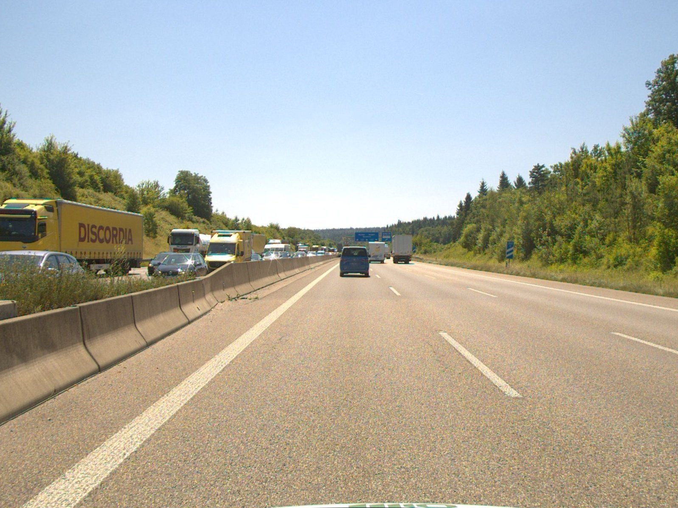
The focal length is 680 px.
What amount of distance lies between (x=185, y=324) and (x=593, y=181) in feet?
177

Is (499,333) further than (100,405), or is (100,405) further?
(499,333)

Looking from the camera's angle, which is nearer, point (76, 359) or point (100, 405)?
point (100, 405)

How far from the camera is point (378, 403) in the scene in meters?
6.93

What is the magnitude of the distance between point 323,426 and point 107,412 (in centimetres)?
211

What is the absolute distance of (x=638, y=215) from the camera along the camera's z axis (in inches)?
1688

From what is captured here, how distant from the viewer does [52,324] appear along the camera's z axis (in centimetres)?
779

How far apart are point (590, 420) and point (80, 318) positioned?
6.03 metres

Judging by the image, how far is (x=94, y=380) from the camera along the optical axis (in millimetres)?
8133

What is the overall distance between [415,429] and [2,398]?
369cm

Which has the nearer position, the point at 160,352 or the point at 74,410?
the point at 74,410

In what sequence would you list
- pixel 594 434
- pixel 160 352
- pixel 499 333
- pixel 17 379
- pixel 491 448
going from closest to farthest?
pixel 491 448, pixel 594 434, pixel 17 379, pixel 160 352, pixel 499 333

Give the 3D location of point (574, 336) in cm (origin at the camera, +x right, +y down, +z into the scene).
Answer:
(432, 144, 1241)

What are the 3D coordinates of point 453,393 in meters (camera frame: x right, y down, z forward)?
(1.26, 1.47, 7.52)

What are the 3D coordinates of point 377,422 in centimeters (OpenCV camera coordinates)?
(35, 144, 616)

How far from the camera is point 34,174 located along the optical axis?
79.3 metres

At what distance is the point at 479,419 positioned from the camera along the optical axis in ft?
20.6

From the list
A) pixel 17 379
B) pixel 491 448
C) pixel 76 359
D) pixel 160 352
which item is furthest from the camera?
pixel 160 352

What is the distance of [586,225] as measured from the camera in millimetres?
50576

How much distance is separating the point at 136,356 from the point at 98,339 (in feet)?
3.12

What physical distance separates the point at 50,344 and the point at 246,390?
2.19 m

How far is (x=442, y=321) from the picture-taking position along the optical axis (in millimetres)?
15107

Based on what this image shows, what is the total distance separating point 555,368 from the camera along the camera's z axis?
353 inches
